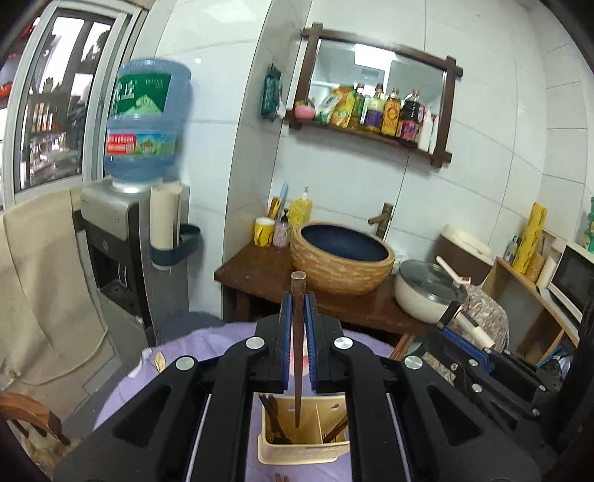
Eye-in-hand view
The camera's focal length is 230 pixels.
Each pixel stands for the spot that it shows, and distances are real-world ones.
[request] From point (124, 319), how far is point (417, 111)?
[reply] about 138.4cm
[request] depth from camera for point (279, 290)
[reply] about 70.7cm
[request] depth of point (124, 319)
[reply] about 63.1cm
